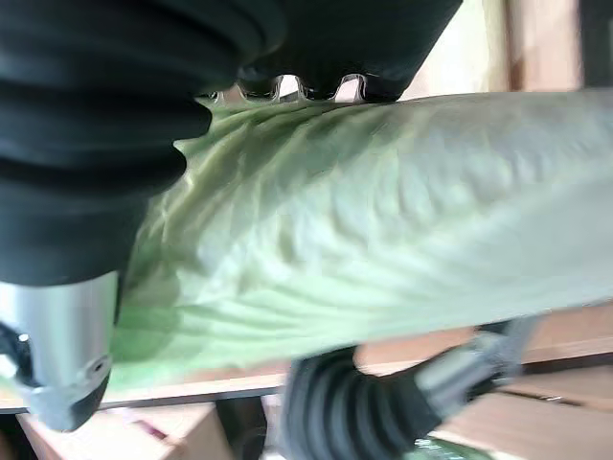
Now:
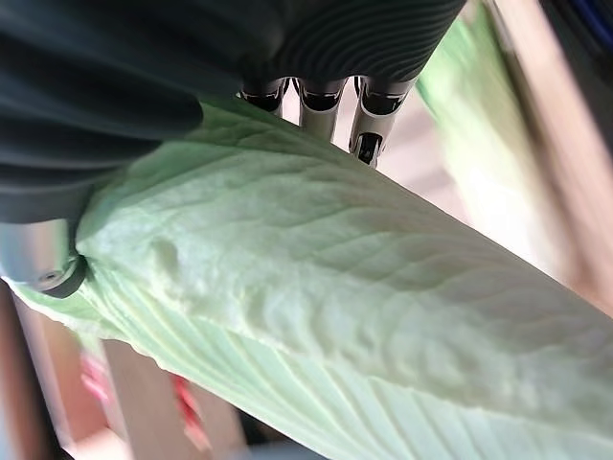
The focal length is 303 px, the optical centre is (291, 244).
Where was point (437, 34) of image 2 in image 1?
on the gripper
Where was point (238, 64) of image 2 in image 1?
on the gripper
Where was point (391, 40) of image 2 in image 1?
on the gripper
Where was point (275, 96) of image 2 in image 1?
on the gripper
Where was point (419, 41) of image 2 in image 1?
on the gripper
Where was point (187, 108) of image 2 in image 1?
on the gripper
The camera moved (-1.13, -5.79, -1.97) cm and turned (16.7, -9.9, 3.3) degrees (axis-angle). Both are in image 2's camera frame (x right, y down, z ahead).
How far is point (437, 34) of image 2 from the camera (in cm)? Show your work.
In image 1: it moves with the camera, so can't triangulate
Depth by eye ≈ 7.3 cm
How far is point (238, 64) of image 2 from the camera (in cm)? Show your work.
In image 1: it moves with the camera, so can't triangulate
Depth by eye ≈ 6.1 cm
